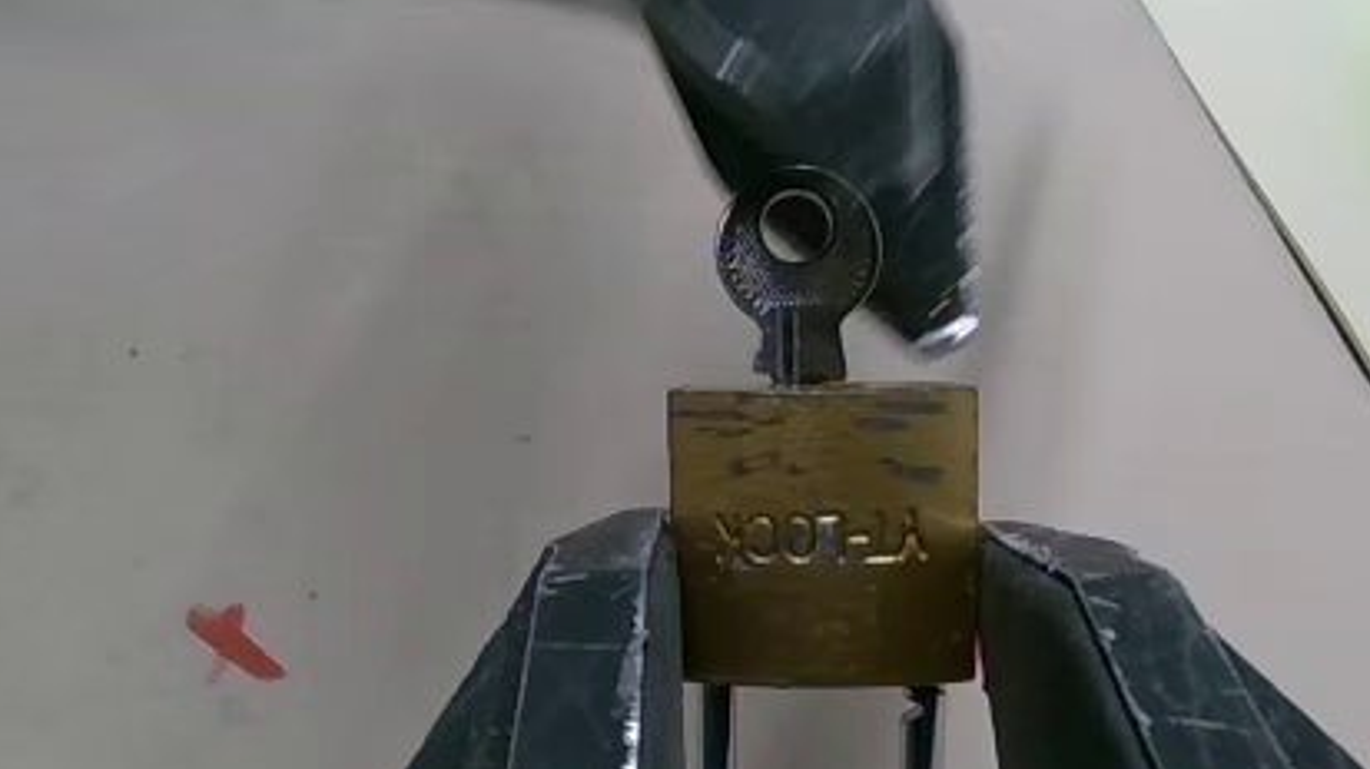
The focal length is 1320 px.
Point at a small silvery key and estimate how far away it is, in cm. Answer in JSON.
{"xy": [791, 273], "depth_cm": 11.6}
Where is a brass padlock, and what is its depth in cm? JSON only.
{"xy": [817, 568], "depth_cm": 10.7}
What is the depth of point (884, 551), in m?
0.107
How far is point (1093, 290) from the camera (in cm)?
25.0
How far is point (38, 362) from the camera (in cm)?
19.9
